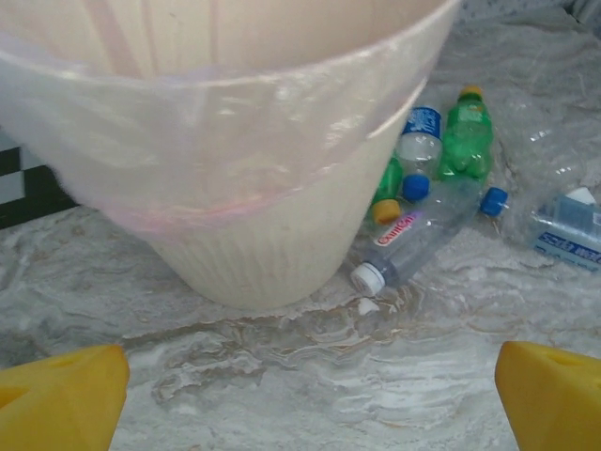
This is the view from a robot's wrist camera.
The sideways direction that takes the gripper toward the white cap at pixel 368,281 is right.
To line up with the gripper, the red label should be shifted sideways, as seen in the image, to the left.
